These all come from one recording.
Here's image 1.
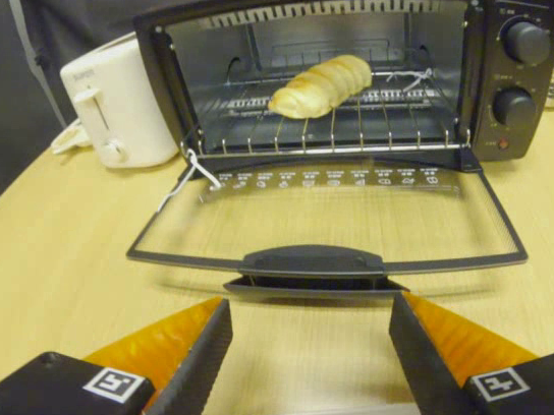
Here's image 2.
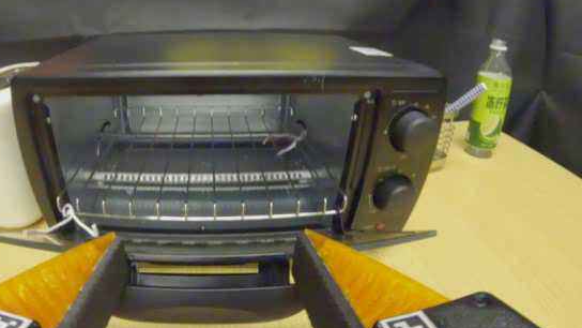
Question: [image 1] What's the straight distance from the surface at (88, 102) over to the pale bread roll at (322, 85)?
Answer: Best guess: 9.2 in.

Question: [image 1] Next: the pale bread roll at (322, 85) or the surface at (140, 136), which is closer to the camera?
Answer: The pale bread roll at (322, 85) is nearer the lens.

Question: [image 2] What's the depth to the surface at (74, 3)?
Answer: Around 18.0 in.

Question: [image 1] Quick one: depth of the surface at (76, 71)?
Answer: Roughly 10.5 in.

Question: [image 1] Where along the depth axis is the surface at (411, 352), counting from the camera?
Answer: 4.2 in, roughly.

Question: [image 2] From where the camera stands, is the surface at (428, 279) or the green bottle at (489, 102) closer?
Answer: Pretty sure it's the surface at (428, 279).

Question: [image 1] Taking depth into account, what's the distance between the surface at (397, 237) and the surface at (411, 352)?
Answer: Straight line: 5.0 in.

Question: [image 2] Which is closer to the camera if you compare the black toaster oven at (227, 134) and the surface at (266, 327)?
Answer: Closer: the surface at (266, 327)

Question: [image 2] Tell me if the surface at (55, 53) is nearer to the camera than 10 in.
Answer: No.

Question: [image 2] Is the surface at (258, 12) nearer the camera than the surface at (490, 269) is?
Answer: No.

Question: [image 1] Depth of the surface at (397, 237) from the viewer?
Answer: 8.7 in, roughly.

